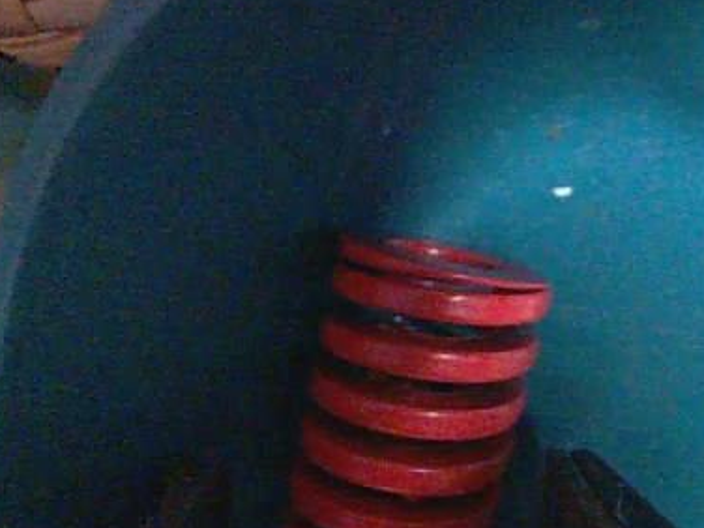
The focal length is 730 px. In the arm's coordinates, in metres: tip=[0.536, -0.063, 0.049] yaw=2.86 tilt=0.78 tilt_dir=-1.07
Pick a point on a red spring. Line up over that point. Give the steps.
Red spring: pixel (420, 390)
Going straight down, the gripper lands at: (381, 482)
Error right in the picture: about 0.006 m
Error up in the picture: about 0.012 m
Picture right, in the arm's axes = (cos(yaw), sin(yaw)) = (cos(2.86), sin(2.86)) = (-0.961, 0.278)
Picture up, in the arm's axes = (-sin(yaw), cos(yaw)) = (-0.278, -0.961)
Move = error right * picture right + error up * picture up = 0.006 * (-0.961, 0.278) + 0.012 * (-0.278, -0.961) = (-0.009, -0.010) m
Goal = tip + move = (0.536, -0.063) + (-0.009, -0.010) = (0.527, -0.073) m
Length of the move = sqrt((-0.009)^2 + (-0.010)^2) = 0.013 m
Lined up before moving (within 0.02 m)? 0.013 < 0.02, so yes
